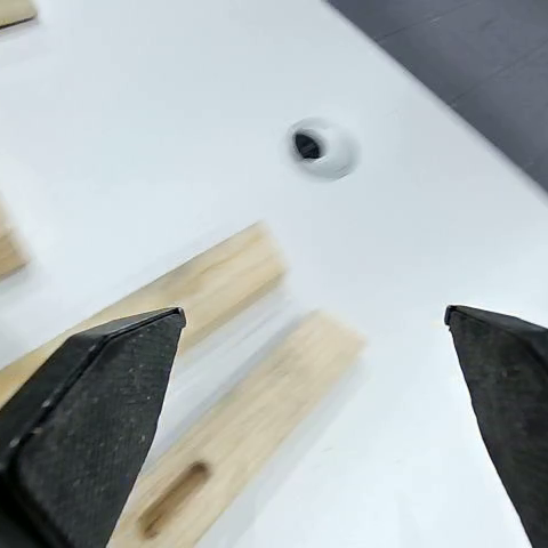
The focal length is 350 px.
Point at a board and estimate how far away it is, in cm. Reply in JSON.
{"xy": [177, 499], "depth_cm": 14.8}
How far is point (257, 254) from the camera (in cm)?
18.1
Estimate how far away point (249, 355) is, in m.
0.182
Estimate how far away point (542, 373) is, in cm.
6.2
